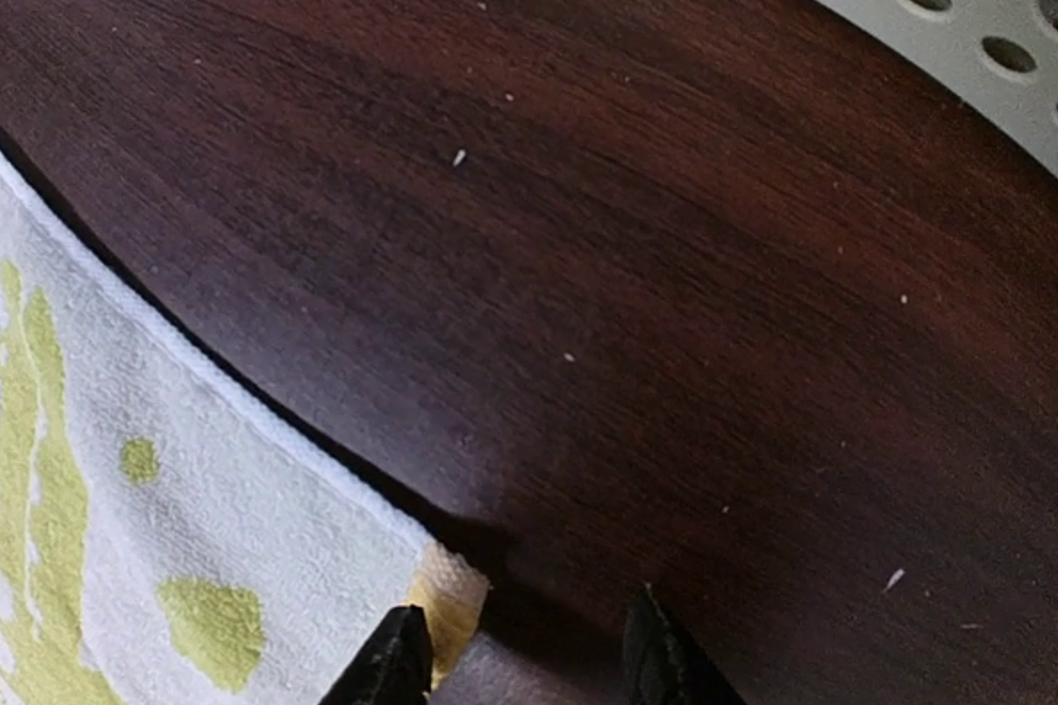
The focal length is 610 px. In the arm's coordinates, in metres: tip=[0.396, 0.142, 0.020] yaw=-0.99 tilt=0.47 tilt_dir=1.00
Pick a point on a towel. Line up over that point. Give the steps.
Towel: pixel (166, 572)
Where the gripper would land: (535, 617)
Offset right in the picture ≈ -0.081 m
Offset up in the picture ≈ -0.002 m
Picture right, in the arm's axes = (cos(yaw), sin(yaw)) = (cos(-0.99), sin(-0.99)) = (0.549, -0.836)
Picture up, in the arm's axes = (-sin(yaw), cos(yaw)) = (0.836, 0.549)
Move = offset right * picture right + offset up * picture up = -0.081 * (0.549, -0.836) + (-0.002) * (0.836, 0.549) = (-0.046, 0.067) m
New position = tip + move = (0.396, 0.142) + (-0.046, 0.067) = (0.350, 0.209) m
Distance to move = sqrt((-0.046)^2 + 0.067^2) = 0.081 m
Already lined up (within 0.02 m)? 0.081 >= 0.02, so no
